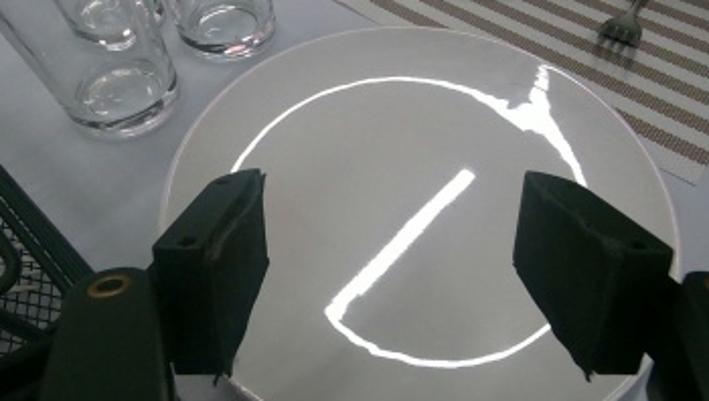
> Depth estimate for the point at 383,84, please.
Roughly 0.234 m from the viewpoint.
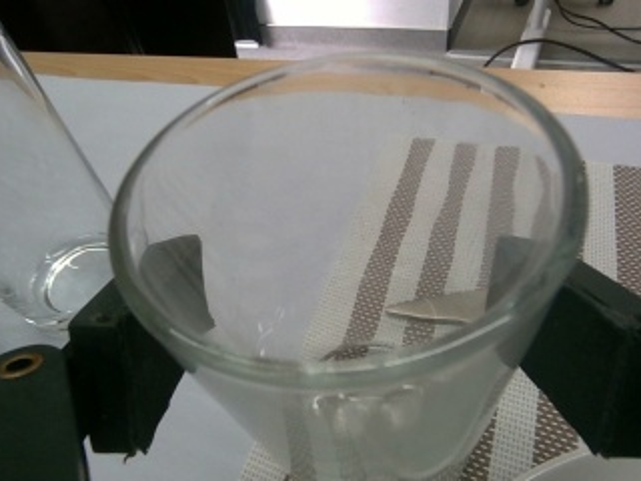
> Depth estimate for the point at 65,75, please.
Roughly 0.402 m from the viewpoint.
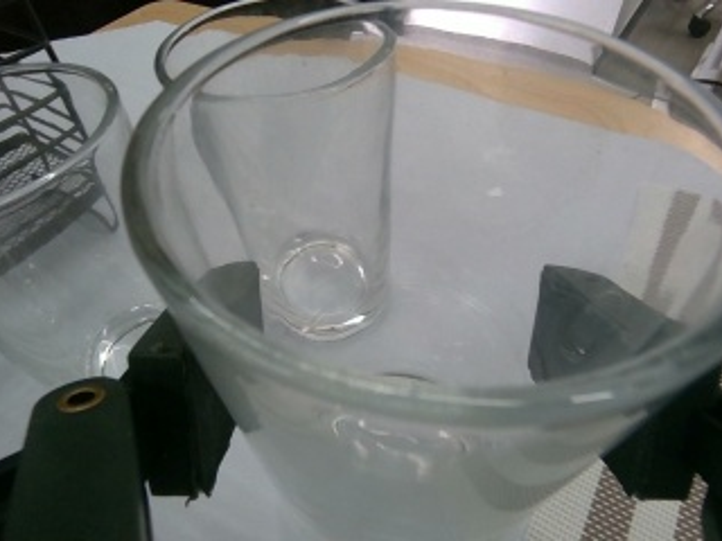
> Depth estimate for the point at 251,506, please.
Roughly 0.156 m from the viewpoint.
